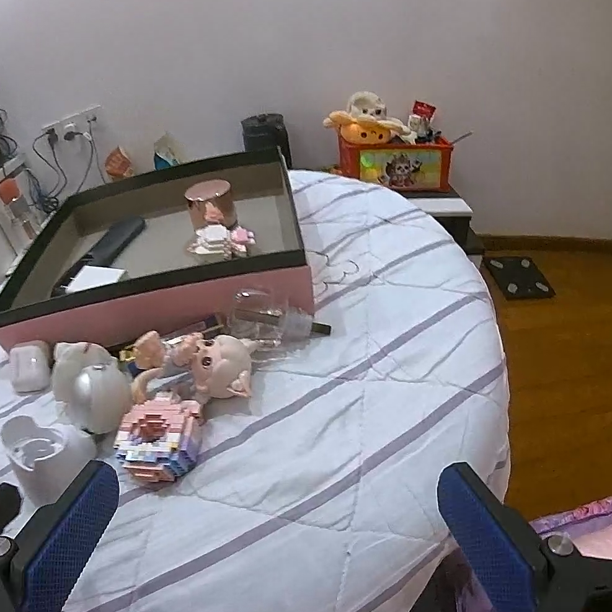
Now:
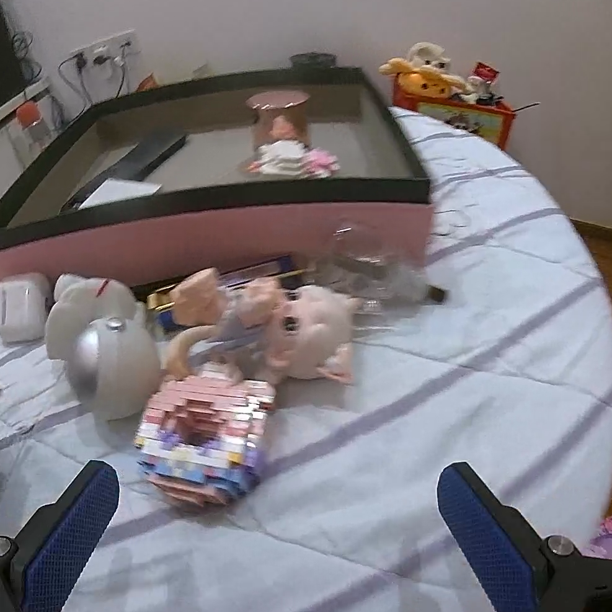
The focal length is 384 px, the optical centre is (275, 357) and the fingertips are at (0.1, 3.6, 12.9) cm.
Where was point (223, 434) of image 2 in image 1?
[167, 432]
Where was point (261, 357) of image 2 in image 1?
[193, 386]
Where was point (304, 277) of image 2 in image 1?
[223, 329]
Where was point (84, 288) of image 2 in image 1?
[75, 348]
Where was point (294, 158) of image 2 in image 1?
[220, 239]
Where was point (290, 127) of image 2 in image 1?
[218, 211]
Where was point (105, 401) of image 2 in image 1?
[95, 420]
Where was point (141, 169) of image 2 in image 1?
[111, 253]
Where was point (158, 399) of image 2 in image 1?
[128, 416]
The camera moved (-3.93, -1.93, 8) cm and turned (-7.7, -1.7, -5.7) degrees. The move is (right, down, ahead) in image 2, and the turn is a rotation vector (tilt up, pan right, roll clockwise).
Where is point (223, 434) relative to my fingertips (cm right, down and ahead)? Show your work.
In image 1: (167, 432)
Lens distortion: small
With the camera's turn undone = (167, 432) rotated by (7.7, 1.7, 5.7) degrees = (177, 369)
Disparity in y = 369 - 434 = -65 px
Pixels from centre = 369 - 357 = 12 px
Depth = (focal length * move down - pixels from centre * move ahead) / disparity = (384 * (-1.93) - 12 * 8) / (-65) = (-741.12 - 96) / (-65) = -837.12 / (-65) = 12.9 cm
Right of the camera = (x - centre x) * depth / focal length = (223 - 275) * 12.9 / 384 = -1.7 cm
Down from the camera = (y - centre y) * depth / focal length = (434 - 357) * 12.9 / 384 = 2.6 cm
From the fingertips = (right, down, depth) - fingertips = (-1.7, 2.6, 12.9) - (0.1, 3.6, 12.9) = (-1.8, -1.0, 0.0) cm
Between the fingers? yes
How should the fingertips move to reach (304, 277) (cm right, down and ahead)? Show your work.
In image 1: (223, 329)
Lens distortion: small
With the camera's turn undone = (223, 329) rotated by (7.7, 1.7, 5.7) degrees = (239, 272)
Disparity in x = 239 - 304 = -65 px
Pixels from centre = 239 - 275 = -36 px
Depth = (focal length * move right - pixels from centre * move ahead) / disparity = (384 * (-3.93) - (-36) * 8) / (-65) = (-1509.12 - (-288)) / (-65) = -1221.12 / (-65) = 18.8 cm
Right of the camera = (x - centre x) * depth / focal length = (304 - 275) * 18.8 / 384 = 1.4 cm
Down from the camera = (y - centre y) * depth / focal length = (277 - 357) * 18.8 / 384 = -3.9 cm
From the fingertips = (right, down, depth) - fingertips = (1.4, -3.9, 18.8) - (0.1, 3.6, 12.9) = (1.3, -7.5, 5.9) cm
Between the fingers? no
